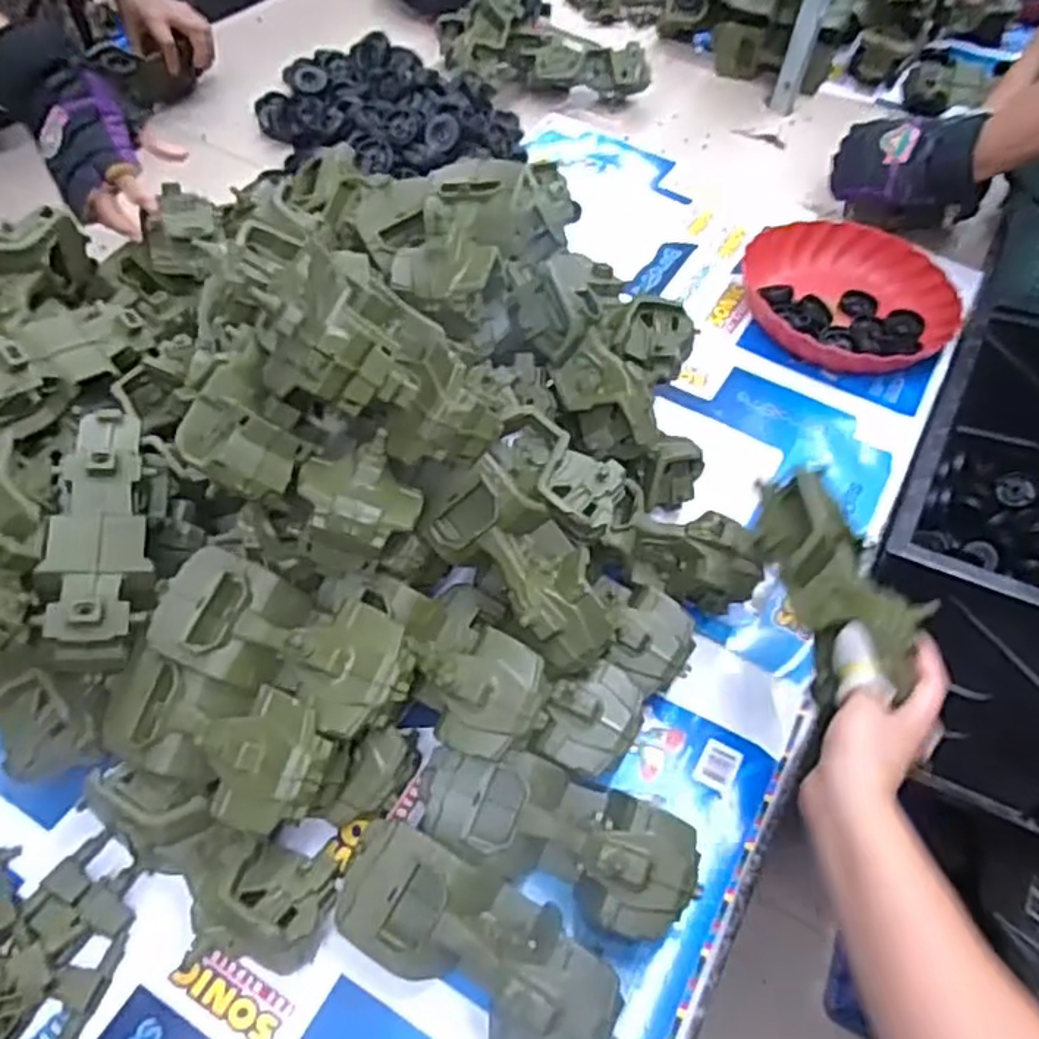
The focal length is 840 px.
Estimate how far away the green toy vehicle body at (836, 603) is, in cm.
56.4
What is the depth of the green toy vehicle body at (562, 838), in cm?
56.1
